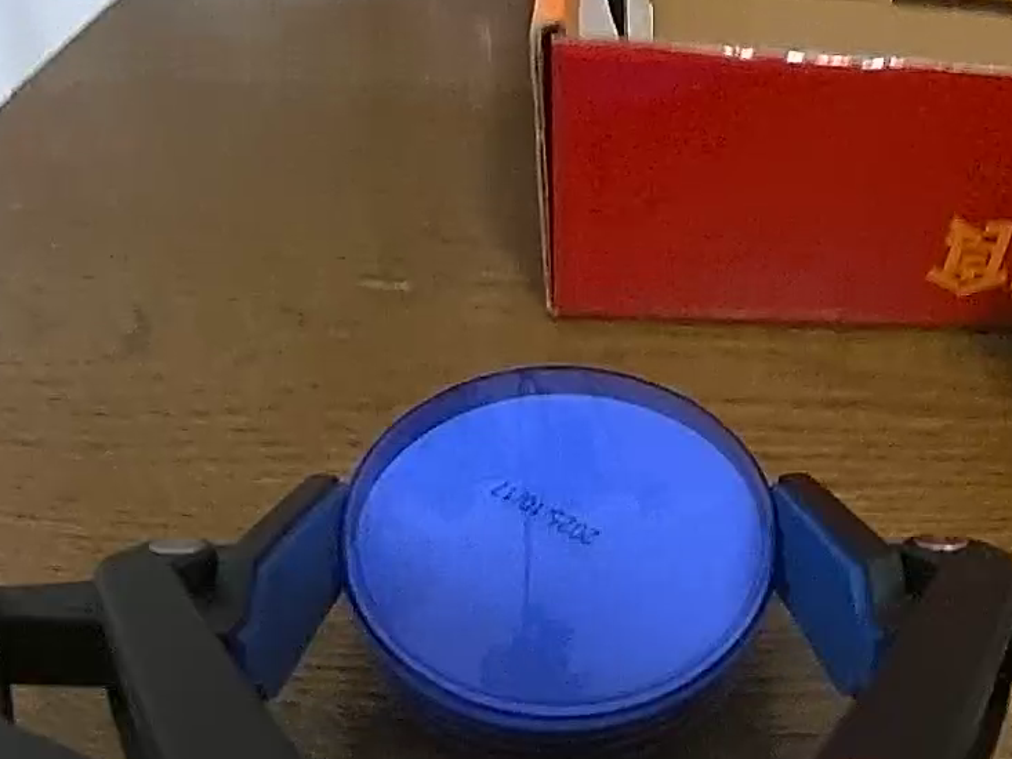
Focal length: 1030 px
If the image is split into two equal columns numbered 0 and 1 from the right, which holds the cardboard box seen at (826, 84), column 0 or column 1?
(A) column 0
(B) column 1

A

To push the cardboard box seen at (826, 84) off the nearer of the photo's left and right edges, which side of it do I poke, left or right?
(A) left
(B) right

A

